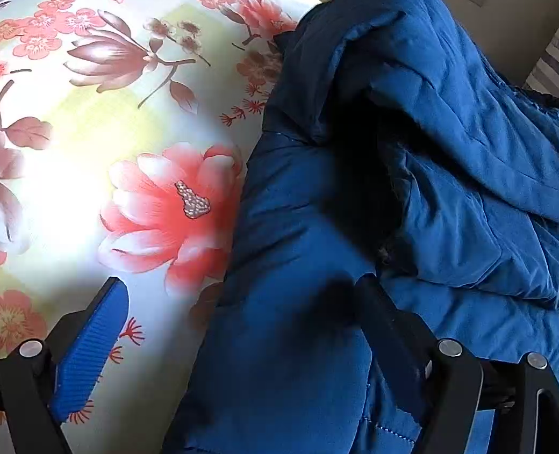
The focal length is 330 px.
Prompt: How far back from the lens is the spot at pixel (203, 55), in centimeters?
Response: 19.6 cm

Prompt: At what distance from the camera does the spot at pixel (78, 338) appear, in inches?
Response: 2.9 in

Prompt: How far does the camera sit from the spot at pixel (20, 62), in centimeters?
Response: 11.9 cm

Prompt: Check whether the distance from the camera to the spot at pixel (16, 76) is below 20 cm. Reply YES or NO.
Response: YES

